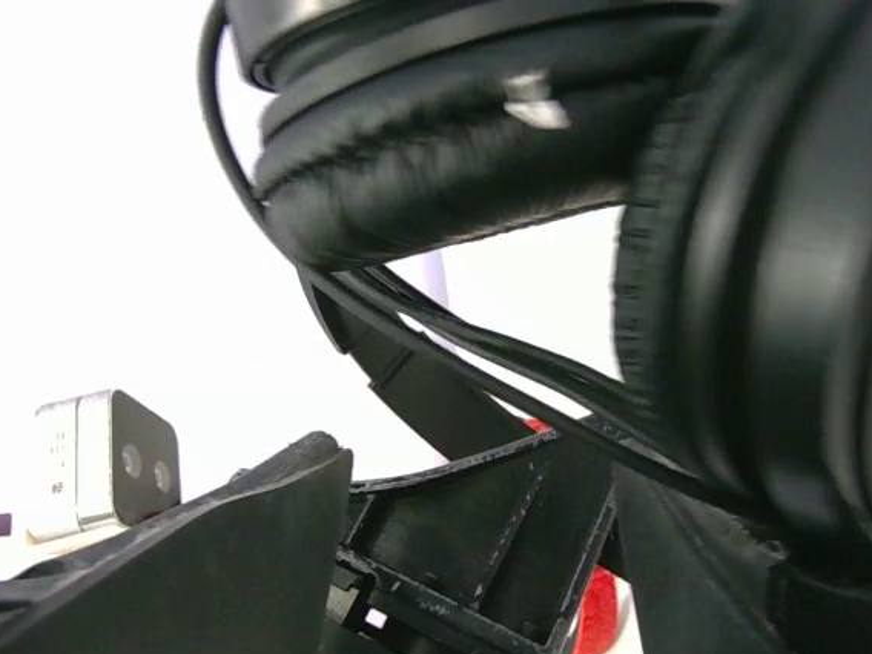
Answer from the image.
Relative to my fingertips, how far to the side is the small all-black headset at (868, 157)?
0.037 meters right to line up with the small all-black headset at (868, 157).

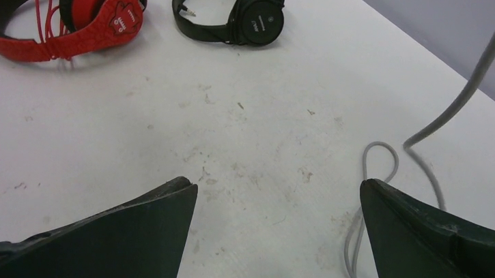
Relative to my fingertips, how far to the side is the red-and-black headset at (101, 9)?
0.204 meters left to line up with the red-and-black headset at (101, 9).

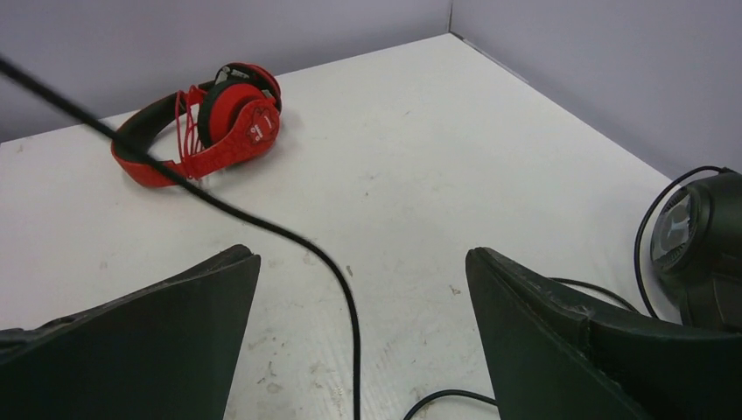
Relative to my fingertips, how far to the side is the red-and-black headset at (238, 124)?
0.131 meters left to line up with the red-and-black headset at (238, 124).

